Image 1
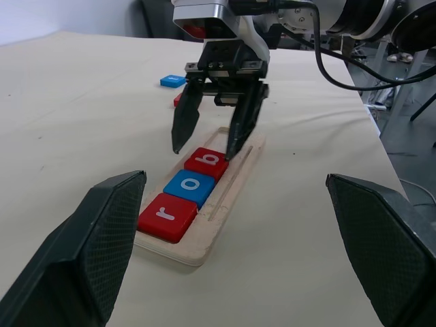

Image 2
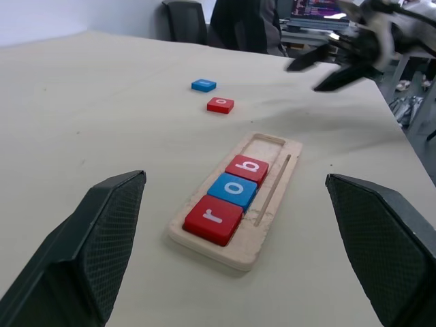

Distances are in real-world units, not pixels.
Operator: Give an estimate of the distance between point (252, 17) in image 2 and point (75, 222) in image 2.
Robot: Somewhere around 122.9 cm.
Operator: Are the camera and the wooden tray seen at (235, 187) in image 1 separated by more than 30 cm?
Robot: no
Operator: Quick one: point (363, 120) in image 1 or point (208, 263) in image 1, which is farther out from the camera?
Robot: Farther: point (363, 120) in image 1
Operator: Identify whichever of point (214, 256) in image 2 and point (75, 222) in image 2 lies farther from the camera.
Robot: Point (214, 256) in image 2, it's more distant.
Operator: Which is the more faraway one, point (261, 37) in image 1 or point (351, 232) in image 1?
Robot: Point (261, 37) in image 1 is more distant.
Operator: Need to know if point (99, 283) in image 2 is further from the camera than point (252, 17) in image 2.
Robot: no
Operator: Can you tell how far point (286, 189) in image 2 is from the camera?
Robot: Looks like 21.0 cm.
